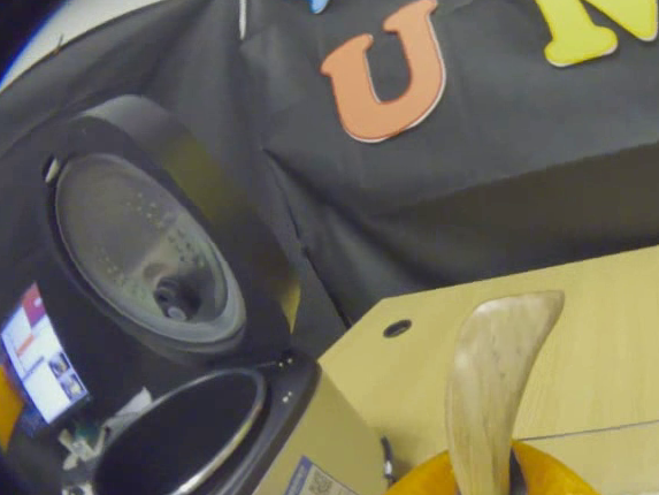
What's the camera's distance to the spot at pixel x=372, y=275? Around 1.006 m.
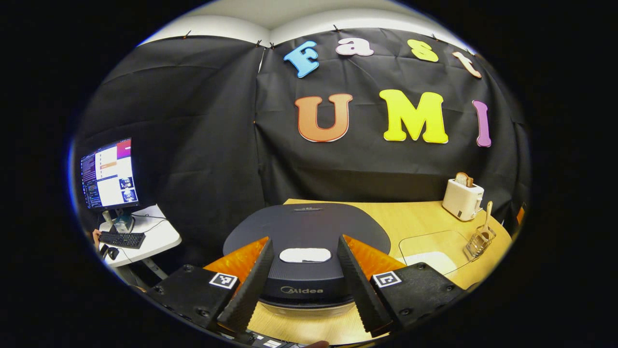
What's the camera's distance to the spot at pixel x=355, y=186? Around 0.706 m.
